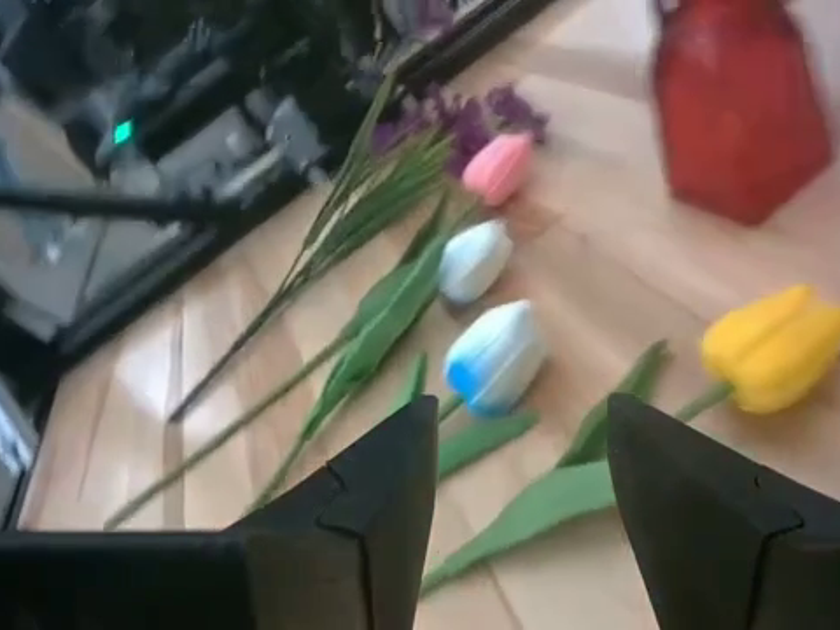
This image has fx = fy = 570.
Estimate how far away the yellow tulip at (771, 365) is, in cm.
17.6
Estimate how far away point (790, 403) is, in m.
0.172
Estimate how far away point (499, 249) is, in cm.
28.7
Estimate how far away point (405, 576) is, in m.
0.077
